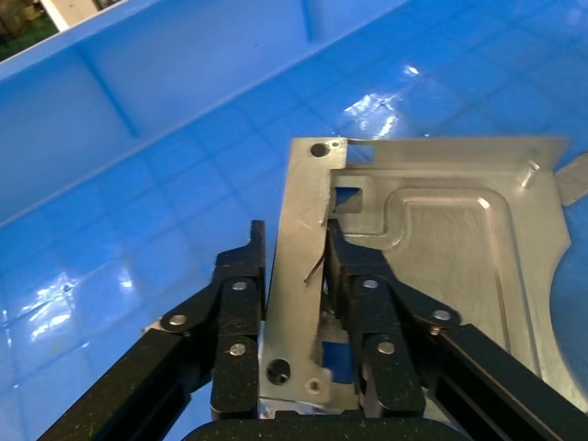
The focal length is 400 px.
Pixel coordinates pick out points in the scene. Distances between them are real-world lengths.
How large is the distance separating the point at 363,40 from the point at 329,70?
0.044 meters

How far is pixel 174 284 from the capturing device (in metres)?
0.238

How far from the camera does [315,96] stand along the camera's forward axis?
1.030 feet

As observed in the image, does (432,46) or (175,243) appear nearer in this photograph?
(175,243)

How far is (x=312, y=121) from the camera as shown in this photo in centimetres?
29.9

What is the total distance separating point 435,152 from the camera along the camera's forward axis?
21.7 centimetres

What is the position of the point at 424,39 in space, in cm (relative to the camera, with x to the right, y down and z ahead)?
(10.5, -14.7, 33.1)

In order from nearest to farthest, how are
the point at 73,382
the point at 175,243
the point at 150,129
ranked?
the point at 73,382
the point at 175,243
the point at 150,129

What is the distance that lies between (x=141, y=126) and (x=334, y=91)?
0.500 ft

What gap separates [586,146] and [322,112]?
6.51 inches

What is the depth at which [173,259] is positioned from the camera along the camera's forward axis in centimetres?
24.9

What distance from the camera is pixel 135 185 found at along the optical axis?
295mm

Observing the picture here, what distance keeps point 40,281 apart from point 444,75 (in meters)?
0.320

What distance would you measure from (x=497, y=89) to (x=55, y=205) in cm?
33.4

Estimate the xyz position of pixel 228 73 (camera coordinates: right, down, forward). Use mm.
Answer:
(-52, -115, 313)

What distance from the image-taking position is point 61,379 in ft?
0.707

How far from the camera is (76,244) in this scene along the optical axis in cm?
27.1

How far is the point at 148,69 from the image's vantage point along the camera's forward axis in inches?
10.86

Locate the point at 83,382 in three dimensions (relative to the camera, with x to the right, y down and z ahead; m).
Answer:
(-0.117, 0.090, 0.213)

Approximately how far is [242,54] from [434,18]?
0.166 meters

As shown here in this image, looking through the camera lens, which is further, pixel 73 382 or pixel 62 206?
pixel 62 206

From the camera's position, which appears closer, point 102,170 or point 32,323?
point 32,323

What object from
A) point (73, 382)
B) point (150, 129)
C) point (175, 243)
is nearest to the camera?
point (73, 382)
